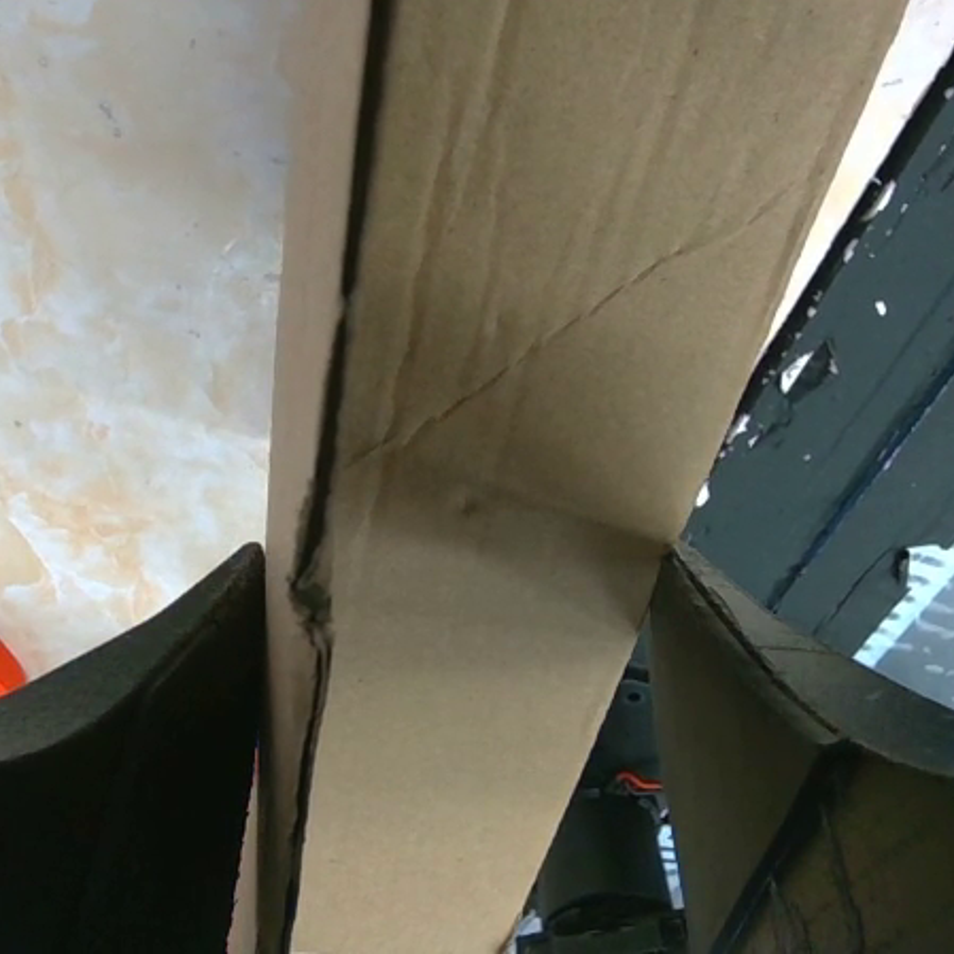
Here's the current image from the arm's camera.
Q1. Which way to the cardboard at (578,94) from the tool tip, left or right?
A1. Right

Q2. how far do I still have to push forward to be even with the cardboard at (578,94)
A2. 0.007 m

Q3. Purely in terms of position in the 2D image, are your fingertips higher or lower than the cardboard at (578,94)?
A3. Lower

